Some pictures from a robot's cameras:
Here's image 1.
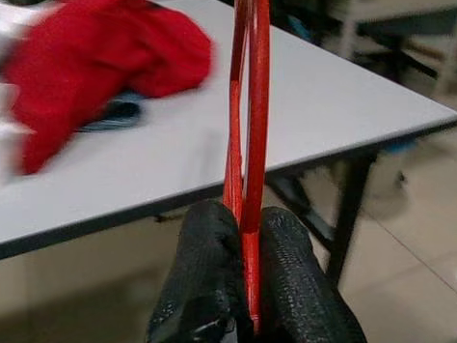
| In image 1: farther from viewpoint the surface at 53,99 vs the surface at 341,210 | The surface at 341,210 |
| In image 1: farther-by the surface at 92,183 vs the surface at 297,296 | 26.0 cm |
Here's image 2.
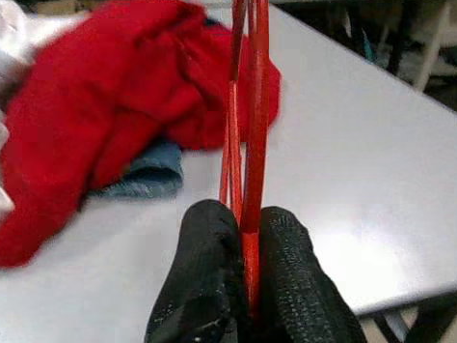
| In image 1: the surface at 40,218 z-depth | 28.5 cm |
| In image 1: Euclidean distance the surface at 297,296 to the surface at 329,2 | 115.6 cm |
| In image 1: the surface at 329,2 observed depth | 108.2 cm |
